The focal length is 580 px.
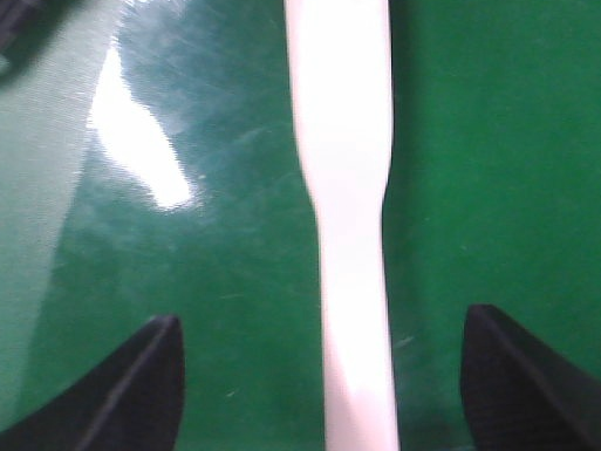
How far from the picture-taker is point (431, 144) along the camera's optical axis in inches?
10.62

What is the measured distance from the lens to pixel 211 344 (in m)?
0.274

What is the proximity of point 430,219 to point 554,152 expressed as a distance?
0.220ft

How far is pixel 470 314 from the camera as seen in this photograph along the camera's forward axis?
0.123 metres

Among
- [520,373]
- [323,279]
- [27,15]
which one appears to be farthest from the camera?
[27,15]

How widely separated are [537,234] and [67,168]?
221mm

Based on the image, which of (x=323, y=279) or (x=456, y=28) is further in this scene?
(x=456, y=28)

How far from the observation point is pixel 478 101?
0.884ft

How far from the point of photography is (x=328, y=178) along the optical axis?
0.212 meters

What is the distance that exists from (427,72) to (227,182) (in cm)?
10.7

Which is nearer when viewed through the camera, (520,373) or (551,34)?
(520,373)

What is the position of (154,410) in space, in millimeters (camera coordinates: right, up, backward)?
(-26, -33, -107)

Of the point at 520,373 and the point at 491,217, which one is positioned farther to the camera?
the point at 491,217

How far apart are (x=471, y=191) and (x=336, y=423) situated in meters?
0.129

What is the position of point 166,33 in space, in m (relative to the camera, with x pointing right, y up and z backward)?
(-0.062, 0.089, -0.269)

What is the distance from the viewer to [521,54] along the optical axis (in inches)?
10.59

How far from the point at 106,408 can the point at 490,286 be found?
21.8 cm

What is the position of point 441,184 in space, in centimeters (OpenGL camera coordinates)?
(6.6, 1.9, -27.0)

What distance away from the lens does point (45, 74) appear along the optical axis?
0.269 m

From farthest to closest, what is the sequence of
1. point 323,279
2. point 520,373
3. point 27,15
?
point 27,15 → point 323,279 → point 520,373

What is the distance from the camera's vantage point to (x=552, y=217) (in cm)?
27.2

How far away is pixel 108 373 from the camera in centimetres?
9.9

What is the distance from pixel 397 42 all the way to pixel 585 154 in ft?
0.339
